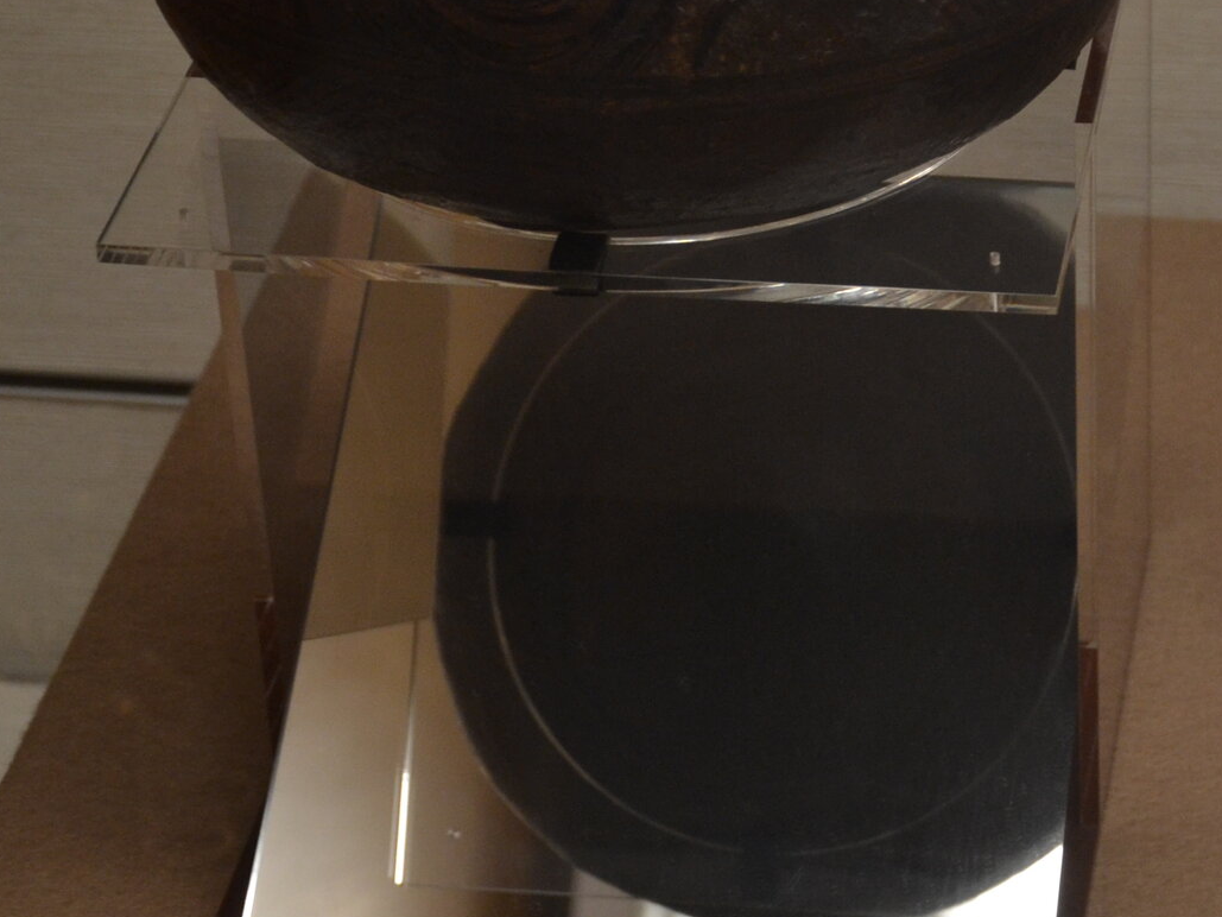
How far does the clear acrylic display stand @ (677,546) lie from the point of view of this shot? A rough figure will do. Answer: ~87 centimetres.
